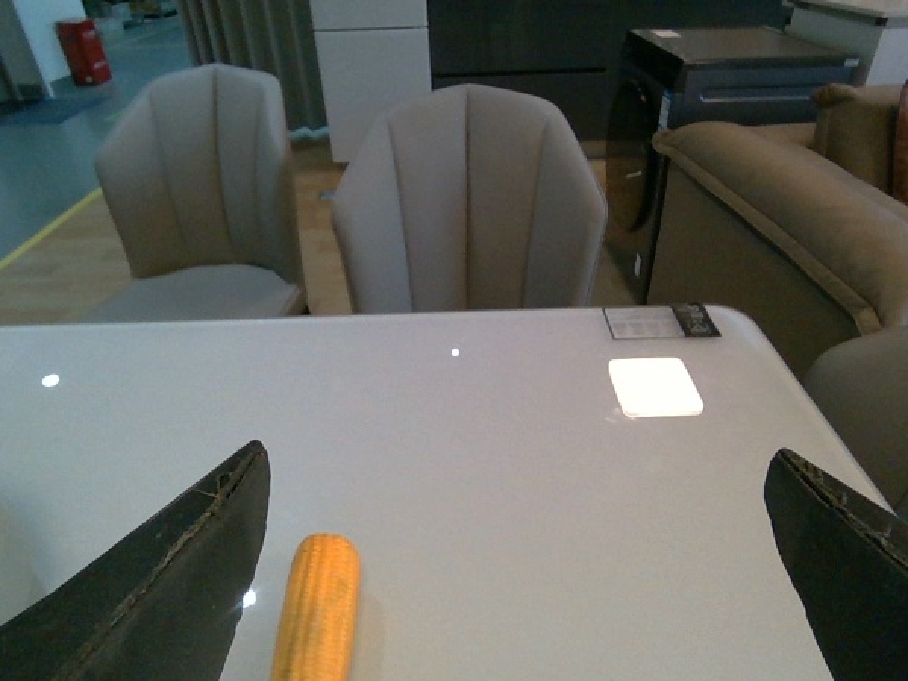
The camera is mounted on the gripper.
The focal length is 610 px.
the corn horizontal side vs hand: left
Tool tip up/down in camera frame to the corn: down
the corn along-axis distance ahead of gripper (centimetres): 14.3
